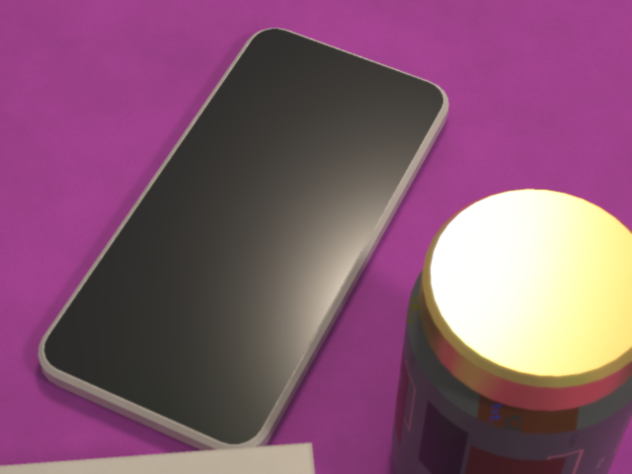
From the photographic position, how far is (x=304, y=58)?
1.633 feet

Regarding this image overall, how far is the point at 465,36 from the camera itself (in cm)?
51.6

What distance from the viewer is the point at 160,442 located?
42.0 centimetres

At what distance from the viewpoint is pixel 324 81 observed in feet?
1.613

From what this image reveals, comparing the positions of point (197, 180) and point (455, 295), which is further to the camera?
point (197, 180)

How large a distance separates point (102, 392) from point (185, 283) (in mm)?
44

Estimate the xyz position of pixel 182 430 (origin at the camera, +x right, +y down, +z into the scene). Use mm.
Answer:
(-39, 56, 415)

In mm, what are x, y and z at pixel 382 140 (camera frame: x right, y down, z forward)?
(22, -32, 477)

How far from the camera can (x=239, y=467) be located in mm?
346

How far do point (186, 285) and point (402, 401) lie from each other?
0.093m

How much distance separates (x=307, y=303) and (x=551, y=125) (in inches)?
4.54

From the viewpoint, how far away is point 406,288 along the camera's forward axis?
453 millimetres

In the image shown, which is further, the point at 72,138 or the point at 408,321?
the point at 72,138

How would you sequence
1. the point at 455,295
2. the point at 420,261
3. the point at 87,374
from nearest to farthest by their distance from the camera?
the point at 455,295
the point at 87,374
the point at 420,261

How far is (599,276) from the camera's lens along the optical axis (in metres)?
0.342

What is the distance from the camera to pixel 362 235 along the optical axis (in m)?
0.454

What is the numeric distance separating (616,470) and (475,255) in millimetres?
108
